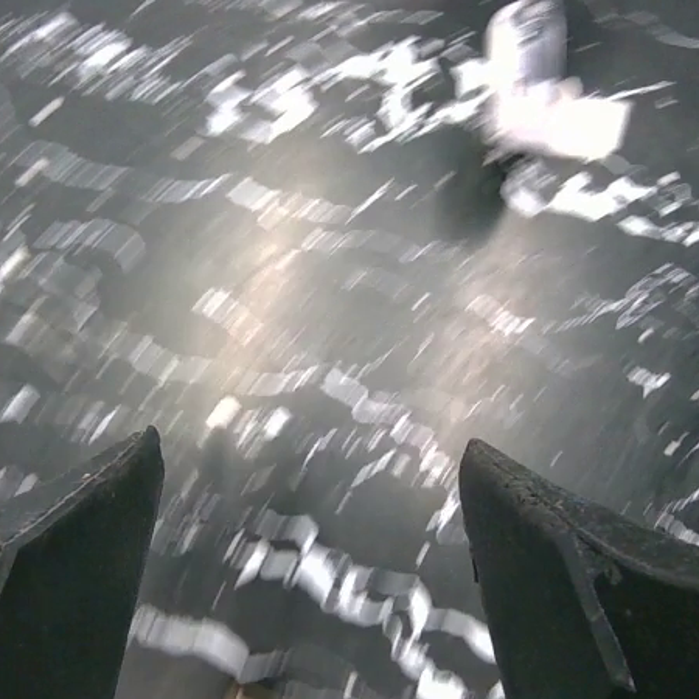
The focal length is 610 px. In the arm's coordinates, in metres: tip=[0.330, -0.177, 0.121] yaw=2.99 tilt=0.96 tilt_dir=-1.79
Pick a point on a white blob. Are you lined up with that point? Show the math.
White blob: pixel (536, 93)
Spot straight below the gripper: (289, 442)
Offset right in the picture ≈ 0.109 m
Offset up in the picture ≈ 0.154 m
Picture right, in the arm's axes = (cos(yaw), sin(yaw)) = (cos(2.99), sin(2.99)) = (-0.989, 0.151)
Picture up, in the arm's axes = (-sin(yaw), cos(yaw)) = (-0.151, -0.989)
Move = offset right × picture right + offset up × picture up = 0.109 × (-0.989, 0.151) + 0.154 × (-0.151, -0.989) = (-0.131, -0.136) m
Target = tip + move = (0.330, -0.177) + (-0.131, -0.136) = (0.199, -0.313) m
Length of the move = √((-0.131)² + (-0.136)²) = 0.189 m
Lined up (within 0.02 m)? 0.189 ≥ 0.02, so no
